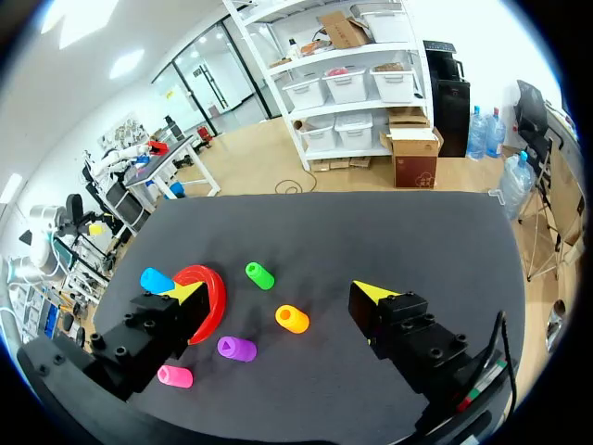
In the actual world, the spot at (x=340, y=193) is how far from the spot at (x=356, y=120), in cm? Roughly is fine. 135 cm
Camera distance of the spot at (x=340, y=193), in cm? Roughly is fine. 40 cm
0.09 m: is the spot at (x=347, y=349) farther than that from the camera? yes
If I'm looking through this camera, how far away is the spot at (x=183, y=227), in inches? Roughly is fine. 22 in
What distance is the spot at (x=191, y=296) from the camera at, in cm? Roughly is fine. 9 cm
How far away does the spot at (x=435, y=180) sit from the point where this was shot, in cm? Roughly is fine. 126 cm
